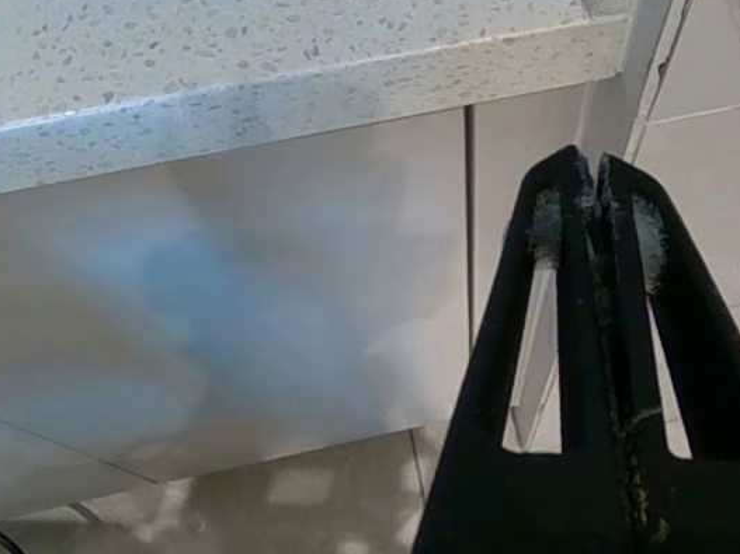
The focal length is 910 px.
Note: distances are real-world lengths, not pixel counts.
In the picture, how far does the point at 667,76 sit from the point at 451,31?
3.16 inches

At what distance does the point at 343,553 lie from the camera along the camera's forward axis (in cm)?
108.3

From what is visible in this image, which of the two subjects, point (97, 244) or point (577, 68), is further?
point (97, 244)

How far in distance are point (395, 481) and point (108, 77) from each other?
0.852 m

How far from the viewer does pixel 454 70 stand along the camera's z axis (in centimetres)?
31.4

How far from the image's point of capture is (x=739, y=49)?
301 millimetres

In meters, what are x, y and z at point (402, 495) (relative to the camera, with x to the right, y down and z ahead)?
(0.042, 0.258, 1.090)

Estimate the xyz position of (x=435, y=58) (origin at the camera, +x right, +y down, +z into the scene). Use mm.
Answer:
(23, -75, 307)

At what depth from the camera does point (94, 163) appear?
0.332 m

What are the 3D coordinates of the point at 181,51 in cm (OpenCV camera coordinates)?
(-6.2, -7.6, 31.2)

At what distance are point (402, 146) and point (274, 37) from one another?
10.2 cm

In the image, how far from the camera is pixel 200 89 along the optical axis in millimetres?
306

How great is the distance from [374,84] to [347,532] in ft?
2.805

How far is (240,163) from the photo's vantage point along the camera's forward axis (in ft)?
1.278

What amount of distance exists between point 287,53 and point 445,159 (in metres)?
0.126

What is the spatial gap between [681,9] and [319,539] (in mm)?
917

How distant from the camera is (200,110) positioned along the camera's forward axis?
31.4 cm

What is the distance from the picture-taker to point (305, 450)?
1.111 metres

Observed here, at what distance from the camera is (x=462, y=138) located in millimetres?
404
